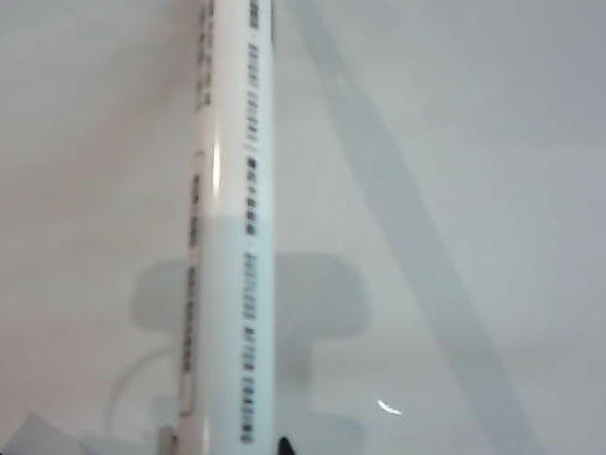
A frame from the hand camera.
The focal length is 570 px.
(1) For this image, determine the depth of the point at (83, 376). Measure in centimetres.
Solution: I'd estimate 27.6 centimeters.
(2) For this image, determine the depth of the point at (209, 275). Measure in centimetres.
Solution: I'd estimate 9.3 centimeters.
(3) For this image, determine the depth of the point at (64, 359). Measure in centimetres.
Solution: I'd estimate 27.4 centimeters.
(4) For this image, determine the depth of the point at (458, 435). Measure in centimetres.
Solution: I'd estimate 18.7 centimeters.
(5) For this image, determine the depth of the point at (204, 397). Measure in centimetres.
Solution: I'd estimate 8.6 centimeters.
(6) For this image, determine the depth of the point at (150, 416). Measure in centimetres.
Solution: I'd estimate 26.9 centimeters.
